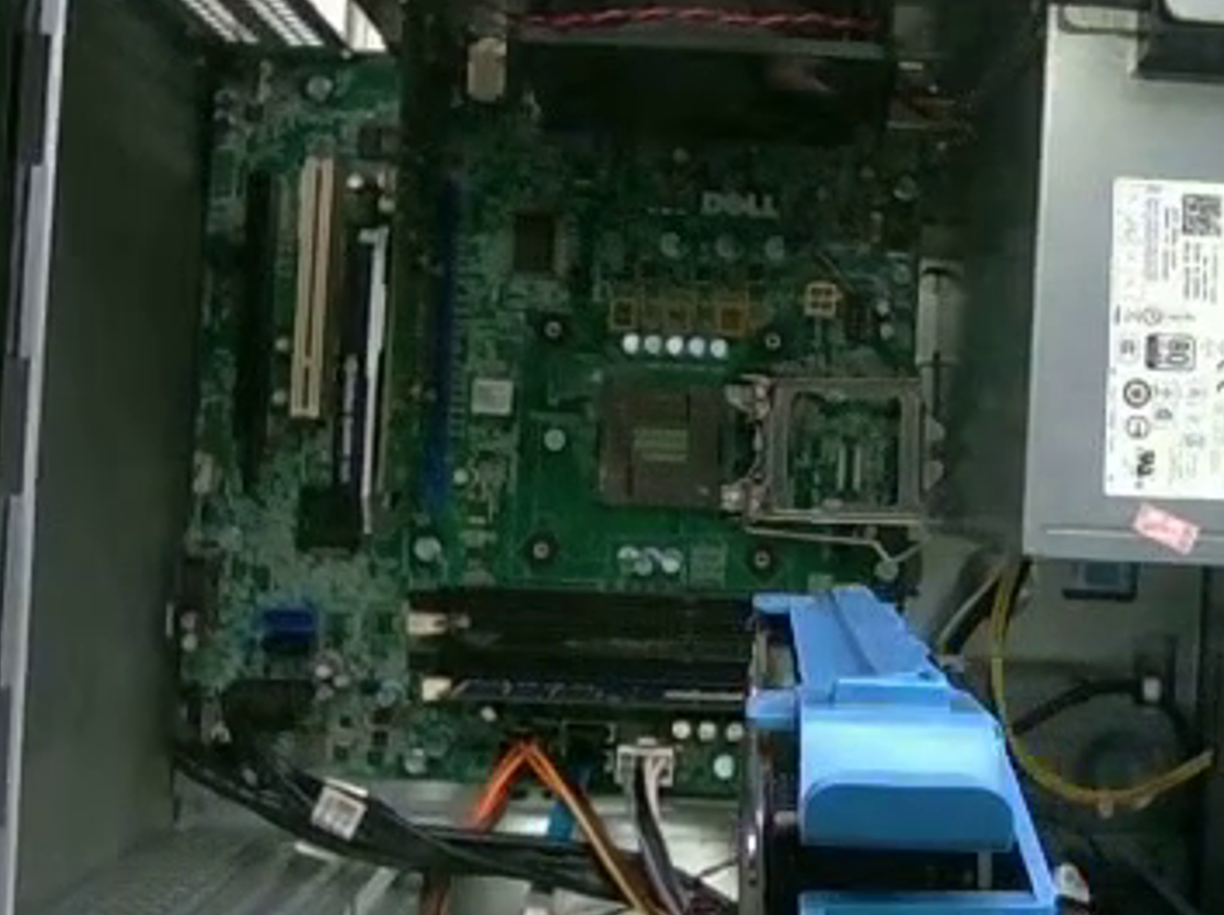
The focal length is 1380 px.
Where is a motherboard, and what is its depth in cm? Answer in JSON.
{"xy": [549, 386], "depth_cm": 47.0}
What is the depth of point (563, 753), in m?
0.451
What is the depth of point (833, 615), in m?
0.178
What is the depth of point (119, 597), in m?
0.412
